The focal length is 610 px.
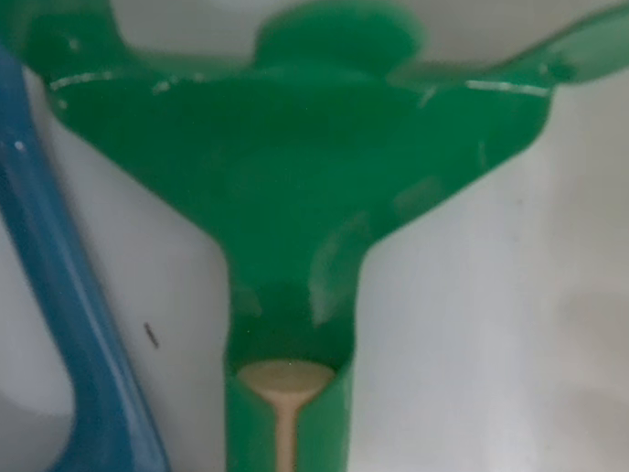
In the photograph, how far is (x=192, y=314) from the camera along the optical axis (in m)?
0.098

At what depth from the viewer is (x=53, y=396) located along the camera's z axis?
95 mm

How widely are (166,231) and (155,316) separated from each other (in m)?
0.013

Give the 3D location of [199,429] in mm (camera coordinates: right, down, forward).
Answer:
(-20, 31, 101)

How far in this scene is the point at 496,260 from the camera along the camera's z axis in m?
0.102

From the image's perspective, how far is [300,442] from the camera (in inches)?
3.17

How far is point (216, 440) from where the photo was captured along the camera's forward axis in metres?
0.101

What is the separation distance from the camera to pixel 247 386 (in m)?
0.082

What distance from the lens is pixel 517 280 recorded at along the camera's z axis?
103mm

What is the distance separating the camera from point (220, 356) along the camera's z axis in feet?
0.326

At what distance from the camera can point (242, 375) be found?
84mm

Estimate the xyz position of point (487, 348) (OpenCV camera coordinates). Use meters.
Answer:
(0.029, 0.019, 0.106)

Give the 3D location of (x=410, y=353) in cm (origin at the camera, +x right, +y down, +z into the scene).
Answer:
(1.6, 1.9, 10.5)

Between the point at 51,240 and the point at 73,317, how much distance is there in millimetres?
11
